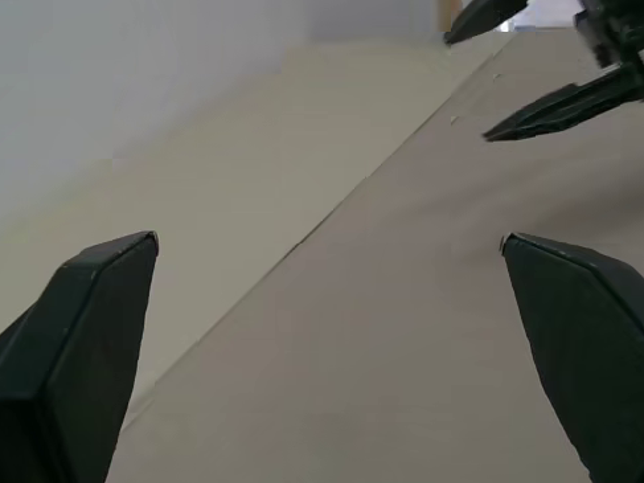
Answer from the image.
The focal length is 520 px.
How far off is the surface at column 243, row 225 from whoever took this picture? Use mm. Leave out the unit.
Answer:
466
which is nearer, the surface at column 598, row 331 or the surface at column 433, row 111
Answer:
surface at column 598, row 331
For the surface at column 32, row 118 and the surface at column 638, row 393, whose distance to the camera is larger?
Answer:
surface at column 32, row 118
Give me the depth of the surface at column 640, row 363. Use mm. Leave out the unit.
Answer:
70
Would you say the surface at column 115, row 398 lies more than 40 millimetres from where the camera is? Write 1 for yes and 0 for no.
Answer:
1
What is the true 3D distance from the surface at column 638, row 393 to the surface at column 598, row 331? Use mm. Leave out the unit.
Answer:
10
